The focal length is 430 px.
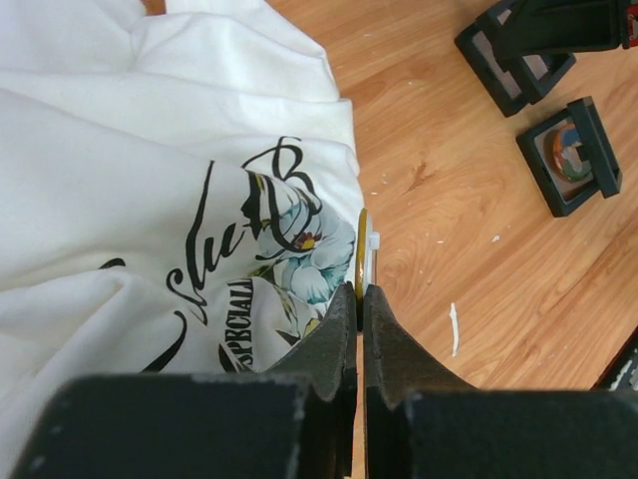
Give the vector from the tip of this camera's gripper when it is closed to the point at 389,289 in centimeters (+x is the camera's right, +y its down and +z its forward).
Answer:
(2.7, 1.1, 10.6)

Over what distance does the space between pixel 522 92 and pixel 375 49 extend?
0.112 metres

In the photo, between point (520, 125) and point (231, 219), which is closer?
point (231, 219)

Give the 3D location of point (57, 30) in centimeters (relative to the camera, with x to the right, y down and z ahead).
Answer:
(-11.6, -9.4, 20.6)

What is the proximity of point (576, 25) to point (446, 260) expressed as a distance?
0.508 feet

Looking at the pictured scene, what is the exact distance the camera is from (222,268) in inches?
7.18

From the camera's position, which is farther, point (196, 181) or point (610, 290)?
point (610, 290)

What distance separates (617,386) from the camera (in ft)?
1.011

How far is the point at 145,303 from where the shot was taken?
12.1 cm

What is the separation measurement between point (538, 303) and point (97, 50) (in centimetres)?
30.0

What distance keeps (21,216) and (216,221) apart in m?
0.060

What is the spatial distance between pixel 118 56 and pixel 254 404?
212 mm

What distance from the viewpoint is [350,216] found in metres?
0.224

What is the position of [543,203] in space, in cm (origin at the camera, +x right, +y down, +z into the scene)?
(16.8, -2.7, 30.6)

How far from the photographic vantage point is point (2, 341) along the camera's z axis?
12.2 centimetres

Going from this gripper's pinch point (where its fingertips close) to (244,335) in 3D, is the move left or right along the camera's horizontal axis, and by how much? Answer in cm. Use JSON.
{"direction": "left", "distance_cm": 4.4}

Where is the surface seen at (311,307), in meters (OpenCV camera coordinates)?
(-0.003, 0.032, 0.205)

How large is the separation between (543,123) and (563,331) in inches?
6.12

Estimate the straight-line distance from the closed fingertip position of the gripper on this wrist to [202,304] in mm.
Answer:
60

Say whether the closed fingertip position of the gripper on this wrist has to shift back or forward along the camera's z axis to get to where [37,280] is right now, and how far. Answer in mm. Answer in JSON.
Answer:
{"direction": "back", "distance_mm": 29}

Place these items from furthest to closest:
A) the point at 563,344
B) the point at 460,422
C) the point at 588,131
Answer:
1. the point at 563,344
2. the point at 588,131
3. the point at 460,422

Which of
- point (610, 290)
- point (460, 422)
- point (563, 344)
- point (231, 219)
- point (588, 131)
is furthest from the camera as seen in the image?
point (610, 290)

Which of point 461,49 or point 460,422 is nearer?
point 460,422

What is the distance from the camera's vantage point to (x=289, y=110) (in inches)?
8.52

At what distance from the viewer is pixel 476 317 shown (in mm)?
272

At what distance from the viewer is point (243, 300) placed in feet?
0.583

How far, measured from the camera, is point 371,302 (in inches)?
4.87
